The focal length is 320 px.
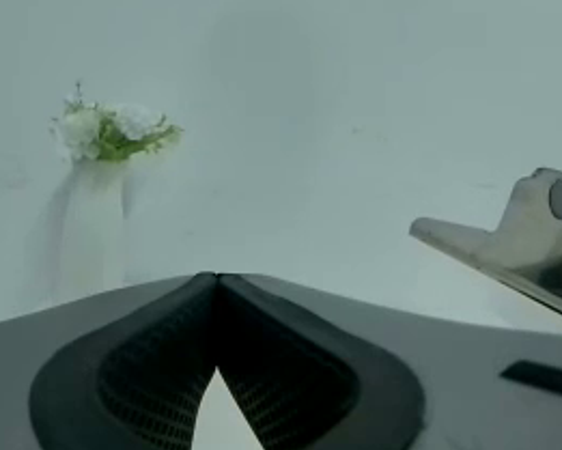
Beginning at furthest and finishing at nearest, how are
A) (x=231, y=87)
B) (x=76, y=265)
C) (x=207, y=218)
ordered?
(x=207, y=218) > (x=231, y=87) > (x=76, y=265)

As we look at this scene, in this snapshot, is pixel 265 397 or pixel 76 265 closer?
pixel 265 397

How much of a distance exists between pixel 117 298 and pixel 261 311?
0.141 ft

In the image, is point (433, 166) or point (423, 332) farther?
point (433, 166)

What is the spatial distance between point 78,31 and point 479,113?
75.8 centimetres

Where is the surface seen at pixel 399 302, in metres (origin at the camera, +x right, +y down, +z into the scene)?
(0.218, 0.148, 0.630)

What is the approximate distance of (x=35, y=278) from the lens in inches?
21.39

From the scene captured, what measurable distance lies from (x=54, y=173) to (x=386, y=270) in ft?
2.040

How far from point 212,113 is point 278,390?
1.568 feet

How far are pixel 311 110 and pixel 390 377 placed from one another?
49.9 centimetres

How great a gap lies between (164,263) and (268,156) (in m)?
0.260

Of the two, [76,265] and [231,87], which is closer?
[76,265]

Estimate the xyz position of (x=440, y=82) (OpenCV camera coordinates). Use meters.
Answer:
(0.296, -0.233, 0.532)

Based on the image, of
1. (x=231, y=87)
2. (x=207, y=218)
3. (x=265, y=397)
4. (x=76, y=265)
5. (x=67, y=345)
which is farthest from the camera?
(x=207, y=218)

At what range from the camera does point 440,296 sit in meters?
0.640

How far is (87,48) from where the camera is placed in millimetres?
439

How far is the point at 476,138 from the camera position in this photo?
22.42 inches

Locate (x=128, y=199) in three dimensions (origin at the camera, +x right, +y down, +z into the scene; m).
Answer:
(-0.260, -0.034, 0.525)

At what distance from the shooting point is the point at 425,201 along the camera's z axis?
586 mm

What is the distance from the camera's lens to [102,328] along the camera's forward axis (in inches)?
3.03

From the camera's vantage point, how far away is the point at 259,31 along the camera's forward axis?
469mm

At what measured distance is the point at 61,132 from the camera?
0.304 meters

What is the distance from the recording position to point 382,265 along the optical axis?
0.607 meters
